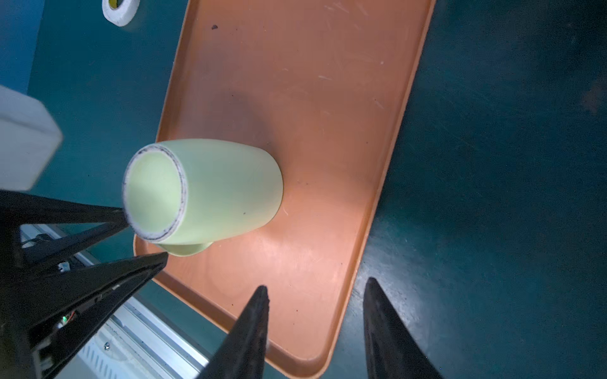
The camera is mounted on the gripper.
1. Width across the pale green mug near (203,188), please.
71mm.
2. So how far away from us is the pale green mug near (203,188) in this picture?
138mm.
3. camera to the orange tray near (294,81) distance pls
217mm.
